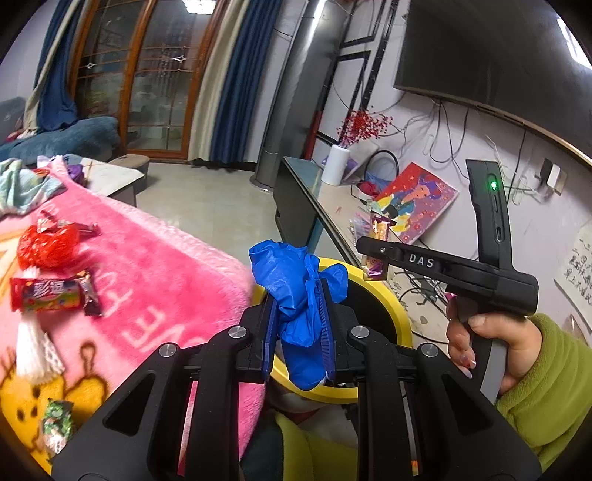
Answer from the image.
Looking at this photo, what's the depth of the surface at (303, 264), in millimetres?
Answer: 123 millimetres
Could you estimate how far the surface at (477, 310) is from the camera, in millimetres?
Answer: 133 millimetres
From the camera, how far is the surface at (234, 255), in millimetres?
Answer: 1171 millimetres
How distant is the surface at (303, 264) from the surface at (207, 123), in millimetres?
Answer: 2075 millimetres
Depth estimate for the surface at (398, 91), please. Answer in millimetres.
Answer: 961 millimetres
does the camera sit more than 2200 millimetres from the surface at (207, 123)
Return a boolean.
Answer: false
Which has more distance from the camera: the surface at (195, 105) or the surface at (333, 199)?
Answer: the surface at (195, 105)
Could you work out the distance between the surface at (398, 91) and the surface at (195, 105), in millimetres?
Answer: 1634 millimetres
